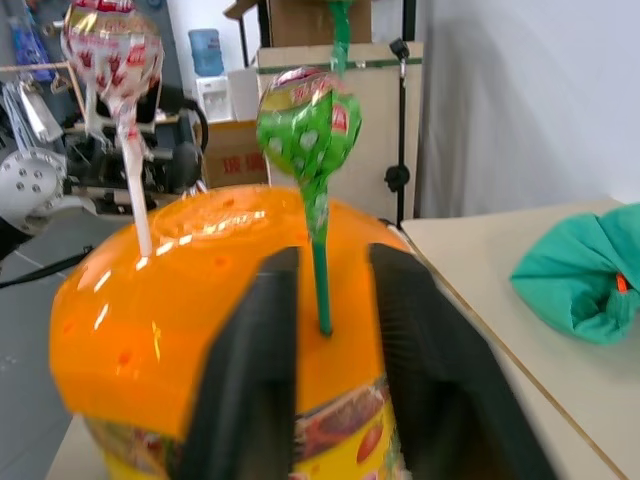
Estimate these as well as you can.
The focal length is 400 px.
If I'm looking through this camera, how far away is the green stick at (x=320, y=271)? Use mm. roughly 109 millimeters
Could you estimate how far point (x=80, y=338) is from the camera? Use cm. roughly 13.3 centimeters
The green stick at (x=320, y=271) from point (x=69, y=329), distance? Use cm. roughly 9.5 centimeters
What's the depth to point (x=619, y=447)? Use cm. roughly 29.2 centimeters
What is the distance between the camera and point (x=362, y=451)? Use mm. roughly 145 millimeters
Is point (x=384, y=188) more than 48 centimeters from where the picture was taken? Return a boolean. true
